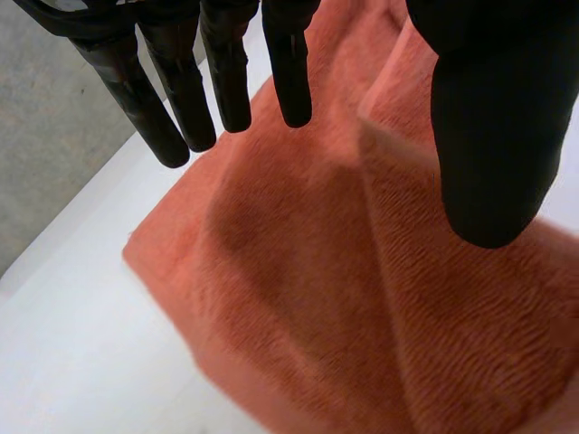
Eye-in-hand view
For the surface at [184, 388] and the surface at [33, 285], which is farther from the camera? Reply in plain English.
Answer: The surface at [33, 285], it's more distant.
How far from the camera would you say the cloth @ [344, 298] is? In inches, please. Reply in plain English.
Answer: The cloth @ [344, 298] sits about 6.2 in away.
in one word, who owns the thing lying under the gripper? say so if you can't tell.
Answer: unknown
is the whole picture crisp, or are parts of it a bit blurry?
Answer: parts are a bit blurry
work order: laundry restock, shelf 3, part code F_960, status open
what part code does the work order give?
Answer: the part code on the work order is F_960.
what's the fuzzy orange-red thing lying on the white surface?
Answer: a towel or cloth
